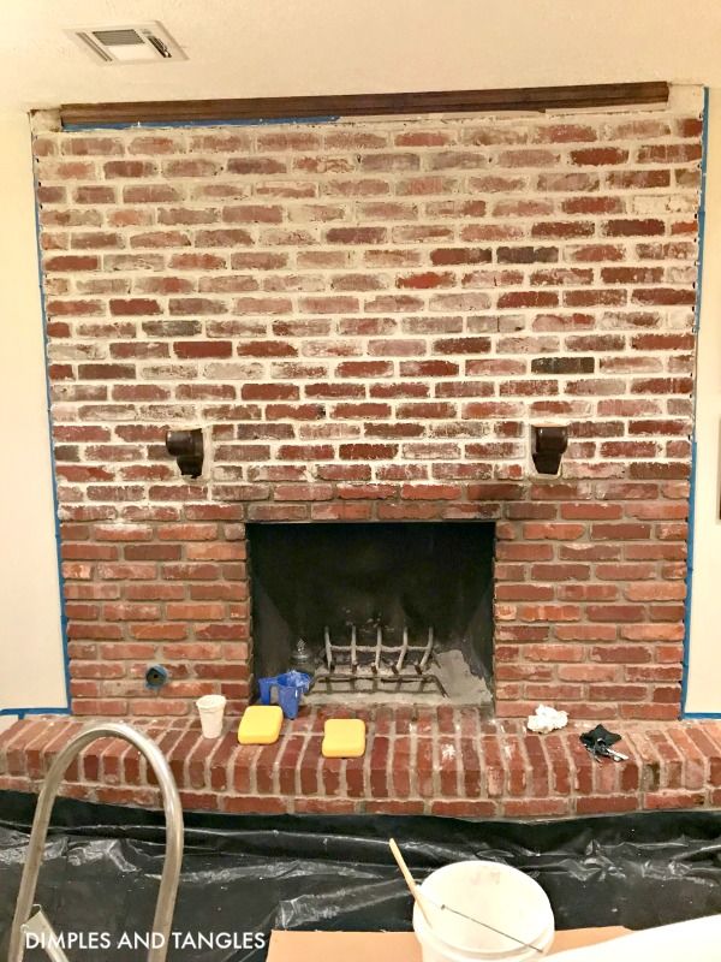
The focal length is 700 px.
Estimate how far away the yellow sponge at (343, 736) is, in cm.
215.6
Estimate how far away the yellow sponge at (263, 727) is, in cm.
222.3
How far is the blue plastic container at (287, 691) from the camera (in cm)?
234.4
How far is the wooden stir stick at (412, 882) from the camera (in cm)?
133.5
